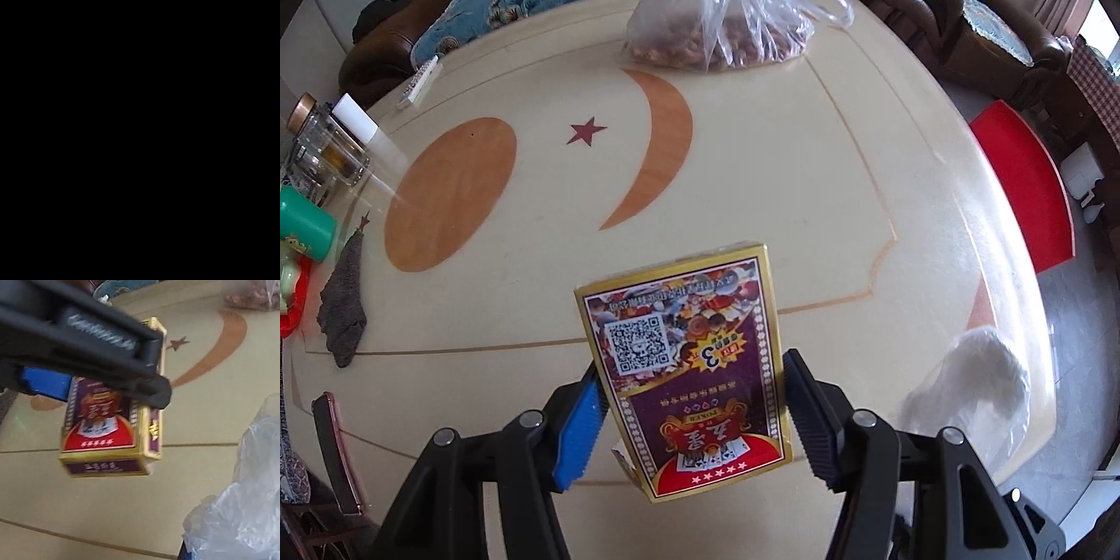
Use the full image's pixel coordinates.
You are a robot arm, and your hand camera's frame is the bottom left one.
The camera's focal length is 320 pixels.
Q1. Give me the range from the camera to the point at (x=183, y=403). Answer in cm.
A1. 31.8 centimeters

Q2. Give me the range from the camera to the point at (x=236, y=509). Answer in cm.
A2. 10.5 centimeters

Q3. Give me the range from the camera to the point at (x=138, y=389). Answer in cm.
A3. 16.7 centimeters

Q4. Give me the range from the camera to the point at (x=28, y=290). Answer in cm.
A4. 8.9 centimeters

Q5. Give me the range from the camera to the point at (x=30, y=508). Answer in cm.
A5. 31.5 centimeters

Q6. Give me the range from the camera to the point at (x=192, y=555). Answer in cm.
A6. 9.7 centimeters

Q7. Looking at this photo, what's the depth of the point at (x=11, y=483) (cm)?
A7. 37.2 centimeters

